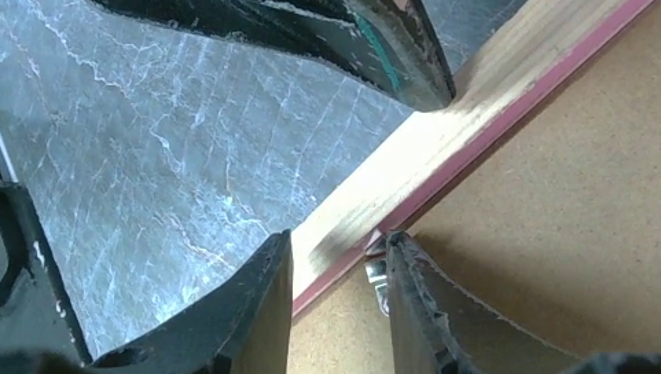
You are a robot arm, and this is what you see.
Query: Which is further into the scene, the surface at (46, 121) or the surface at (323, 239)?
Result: the surface at (46, 121)
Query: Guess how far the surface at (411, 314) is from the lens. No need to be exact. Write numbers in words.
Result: four inches
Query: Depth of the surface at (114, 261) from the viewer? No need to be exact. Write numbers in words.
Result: ten inches
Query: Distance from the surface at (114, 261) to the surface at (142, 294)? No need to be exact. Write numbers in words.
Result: one inch
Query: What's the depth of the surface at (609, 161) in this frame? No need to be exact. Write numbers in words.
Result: five inches
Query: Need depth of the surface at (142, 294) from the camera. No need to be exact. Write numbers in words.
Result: nine inches
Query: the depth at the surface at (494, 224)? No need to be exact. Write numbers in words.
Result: five inches
